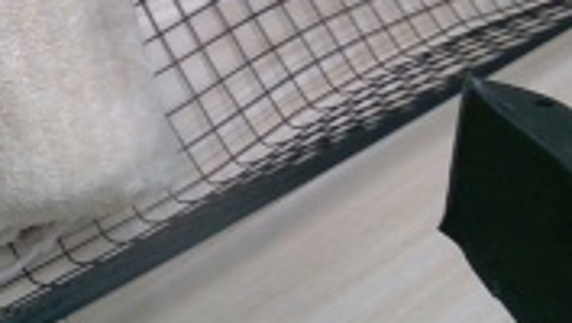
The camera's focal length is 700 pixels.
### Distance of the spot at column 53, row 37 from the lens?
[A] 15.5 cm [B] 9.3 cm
A

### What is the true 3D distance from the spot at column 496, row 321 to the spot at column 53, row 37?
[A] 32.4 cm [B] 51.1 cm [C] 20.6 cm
C

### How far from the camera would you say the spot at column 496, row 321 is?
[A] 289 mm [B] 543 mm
A

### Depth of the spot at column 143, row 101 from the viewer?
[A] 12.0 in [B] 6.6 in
B

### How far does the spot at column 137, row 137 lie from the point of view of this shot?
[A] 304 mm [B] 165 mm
B

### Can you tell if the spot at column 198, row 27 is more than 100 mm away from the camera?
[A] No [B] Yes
B

